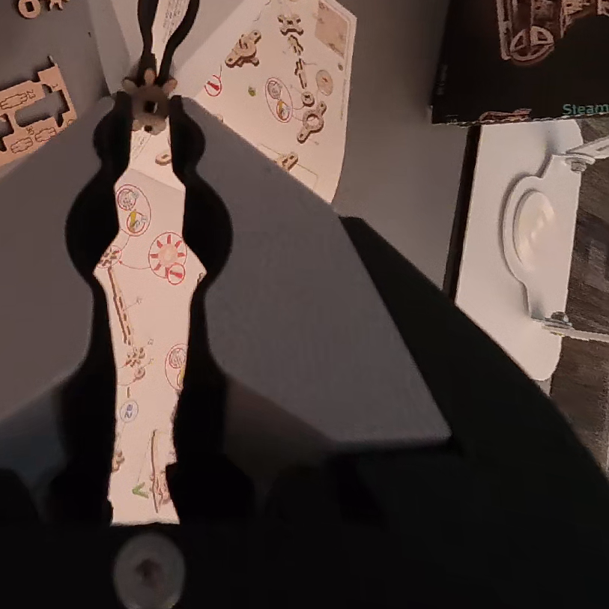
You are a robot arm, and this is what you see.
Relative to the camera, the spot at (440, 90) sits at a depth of 0.425 m.
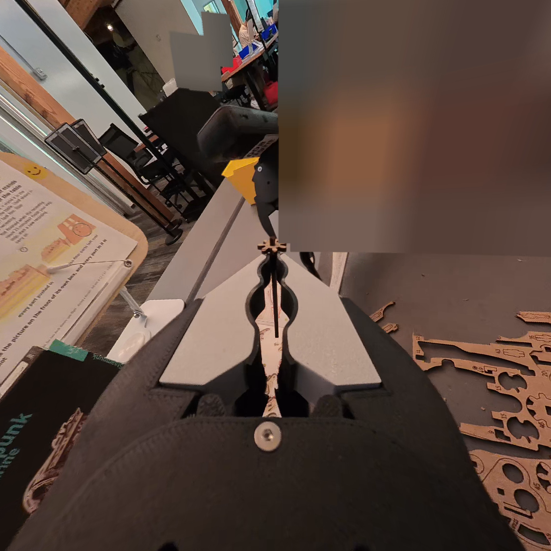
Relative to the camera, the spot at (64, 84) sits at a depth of 3.741 m.
